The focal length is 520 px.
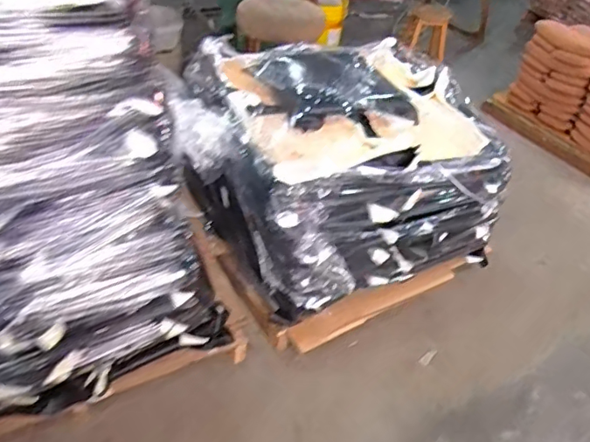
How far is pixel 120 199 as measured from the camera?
118.3cm

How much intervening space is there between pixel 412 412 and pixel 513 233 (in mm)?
1073

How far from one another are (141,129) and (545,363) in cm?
158.0

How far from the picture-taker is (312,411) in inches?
64.97

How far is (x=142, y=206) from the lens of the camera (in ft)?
4.03

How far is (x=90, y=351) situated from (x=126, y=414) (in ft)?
1.07

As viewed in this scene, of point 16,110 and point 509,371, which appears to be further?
point 509,371

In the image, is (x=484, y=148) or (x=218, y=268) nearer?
(x=484, y=148)

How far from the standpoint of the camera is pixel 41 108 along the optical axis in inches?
38.44

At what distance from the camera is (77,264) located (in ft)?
3.98

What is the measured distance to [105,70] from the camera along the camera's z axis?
992 mm

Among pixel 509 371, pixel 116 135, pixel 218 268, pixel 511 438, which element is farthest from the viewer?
pixel 218 268

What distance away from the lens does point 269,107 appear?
5.739ft

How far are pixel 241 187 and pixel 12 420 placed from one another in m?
0.91

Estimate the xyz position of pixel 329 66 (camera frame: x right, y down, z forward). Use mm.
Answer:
(133, -582, 1955)

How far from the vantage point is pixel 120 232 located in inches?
48.55

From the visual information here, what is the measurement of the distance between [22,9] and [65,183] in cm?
33.9

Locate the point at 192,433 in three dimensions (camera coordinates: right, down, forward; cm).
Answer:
(-29.9, 62.5, 154.2)

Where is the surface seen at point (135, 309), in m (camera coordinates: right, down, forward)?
(-0.398, 0.223, 1.325)

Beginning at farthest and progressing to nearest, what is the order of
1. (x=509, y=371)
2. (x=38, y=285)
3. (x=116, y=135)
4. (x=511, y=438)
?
(x=509, y=371), (x=511, y=438), (x=38, y=285), (x=116, y=135)

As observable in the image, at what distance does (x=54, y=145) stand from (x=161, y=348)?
768 mm

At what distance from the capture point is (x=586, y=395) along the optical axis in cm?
175.1

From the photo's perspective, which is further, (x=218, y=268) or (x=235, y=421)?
(x=218, y=268)
